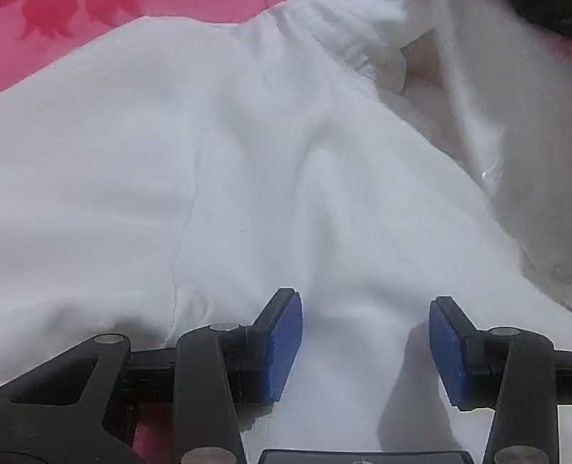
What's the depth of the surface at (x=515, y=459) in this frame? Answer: Roughly 6.0 cm.
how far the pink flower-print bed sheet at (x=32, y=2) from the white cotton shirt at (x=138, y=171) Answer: approx 18.8 cm
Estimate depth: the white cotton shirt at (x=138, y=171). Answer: Roughly 15.8 cm.
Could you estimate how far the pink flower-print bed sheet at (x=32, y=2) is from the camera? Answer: Roughly 26.4 cm from the viewpoint.
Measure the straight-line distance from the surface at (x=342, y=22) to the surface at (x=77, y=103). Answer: approx 16.4 cm
